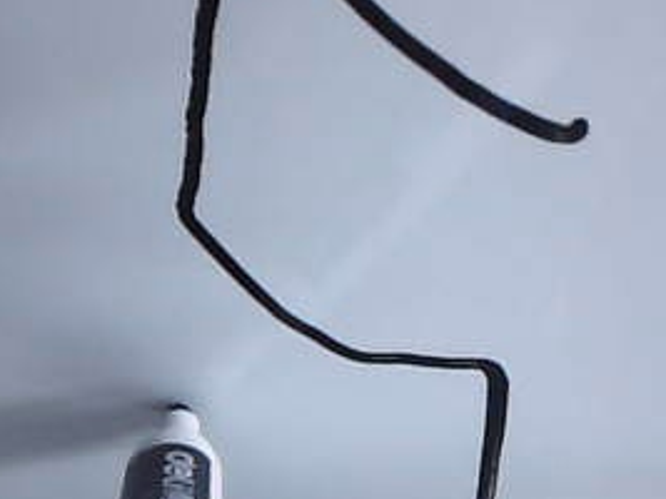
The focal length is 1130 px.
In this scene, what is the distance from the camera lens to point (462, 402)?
6.93 inches

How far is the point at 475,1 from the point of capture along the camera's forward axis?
140 mm

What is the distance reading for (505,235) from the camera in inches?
6.16

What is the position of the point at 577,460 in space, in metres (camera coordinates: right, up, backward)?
(0.037, -0.032, -0.174)

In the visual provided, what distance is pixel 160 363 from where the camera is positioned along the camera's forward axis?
195 mm

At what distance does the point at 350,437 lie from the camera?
189mm

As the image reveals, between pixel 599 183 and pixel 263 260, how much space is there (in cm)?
5.2

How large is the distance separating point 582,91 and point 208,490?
7.2 cm

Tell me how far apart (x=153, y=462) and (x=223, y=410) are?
0.037 m

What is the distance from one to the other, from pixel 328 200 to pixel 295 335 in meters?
0.027

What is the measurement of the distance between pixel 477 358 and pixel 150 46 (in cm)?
6.5

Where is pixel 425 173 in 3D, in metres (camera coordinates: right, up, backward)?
(0.012, 0.010, -0.155)

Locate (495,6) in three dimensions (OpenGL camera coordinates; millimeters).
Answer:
(19, 29, -139)

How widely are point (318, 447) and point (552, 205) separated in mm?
65

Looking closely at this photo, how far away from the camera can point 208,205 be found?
0.171 m

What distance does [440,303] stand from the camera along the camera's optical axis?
166 mm

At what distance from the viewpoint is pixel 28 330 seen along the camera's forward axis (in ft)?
0.664

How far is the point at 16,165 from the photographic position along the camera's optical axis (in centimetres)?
18.0
